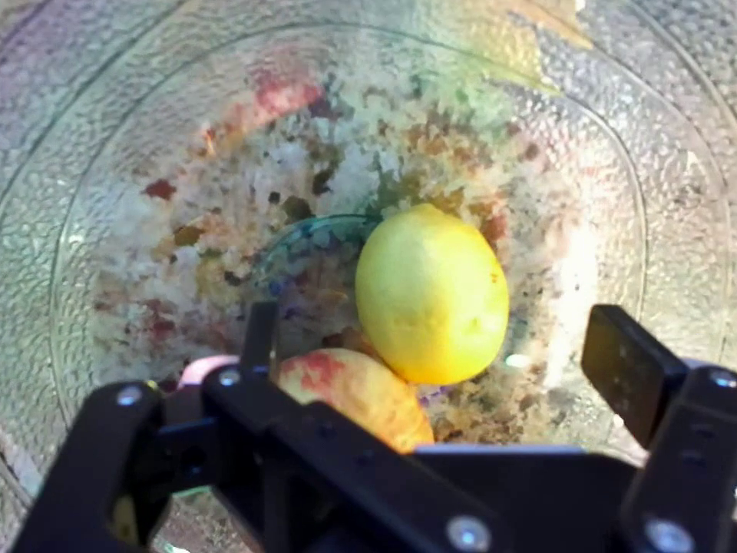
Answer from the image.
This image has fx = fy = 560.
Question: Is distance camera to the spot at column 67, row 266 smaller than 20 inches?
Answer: Yes.

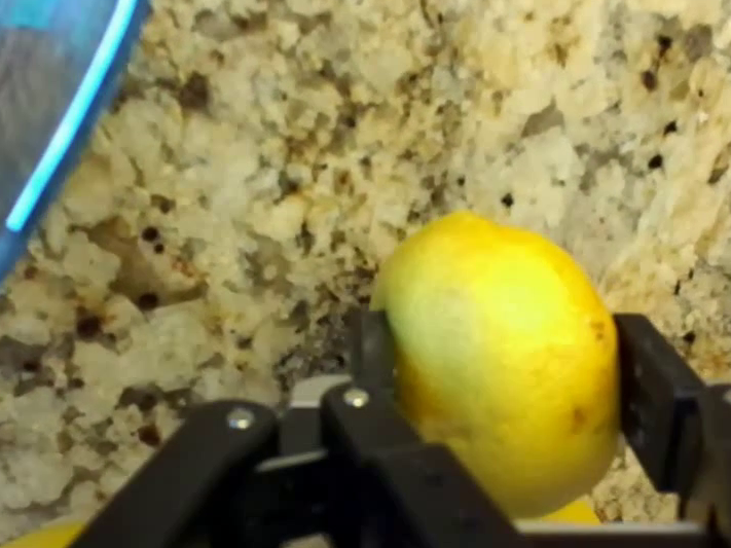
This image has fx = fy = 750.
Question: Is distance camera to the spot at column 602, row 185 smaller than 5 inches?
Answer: No.

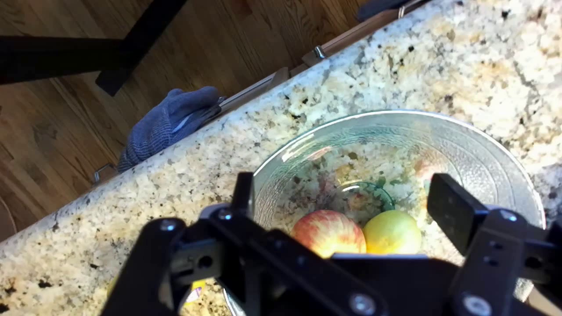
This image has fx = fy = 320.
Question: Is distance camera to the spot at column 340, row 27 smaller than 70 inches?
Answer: Yes.

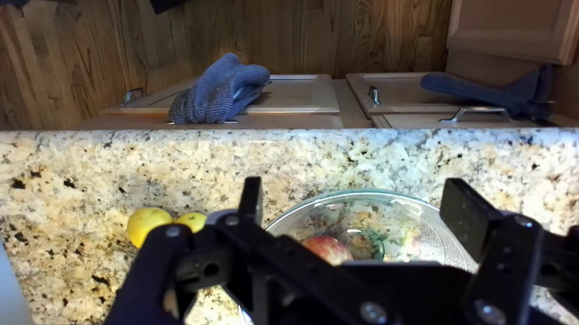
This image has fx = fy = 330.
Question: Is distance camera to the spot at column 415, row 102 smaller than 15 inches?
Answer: No.

